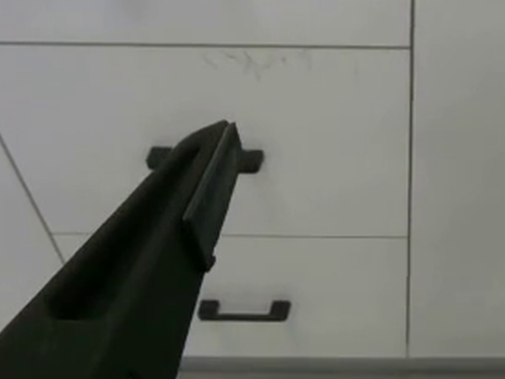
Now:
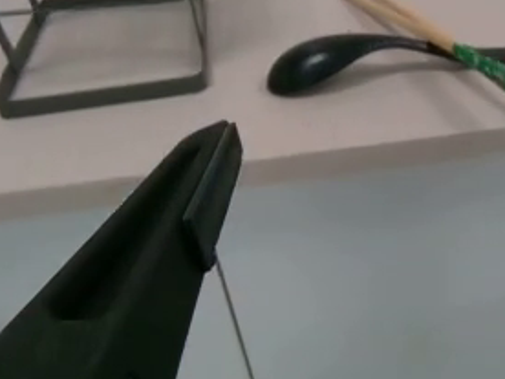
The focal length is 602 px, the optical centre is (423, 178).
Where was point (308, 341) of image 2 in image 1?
out of view
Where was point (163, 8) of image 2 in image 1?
out of view
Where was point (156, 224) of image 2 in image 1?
on the gripper
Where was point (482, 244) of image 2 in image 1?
out of view
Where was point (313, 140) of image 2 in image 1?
out of view
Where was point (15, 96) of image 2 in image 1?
out of view
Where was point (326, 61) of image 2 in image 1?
out of view
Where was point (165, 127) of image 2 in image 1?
out of view
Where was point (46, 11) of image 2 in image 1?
out of view
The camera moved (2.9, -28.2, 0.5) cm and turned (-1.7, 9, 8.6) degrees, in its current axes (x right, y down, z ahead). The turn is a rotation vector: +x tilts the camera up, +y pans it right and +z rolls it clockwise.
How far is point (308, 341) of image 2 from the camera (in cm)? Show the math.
Match in image 1: out of view, so can't triangulate
Estimated depth ≈ 44.8 cm
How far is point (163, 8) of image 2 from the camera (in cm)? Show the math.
Match in image 1: out of view, so can't triangulate
Estimated depth ≈ 46.0 cm
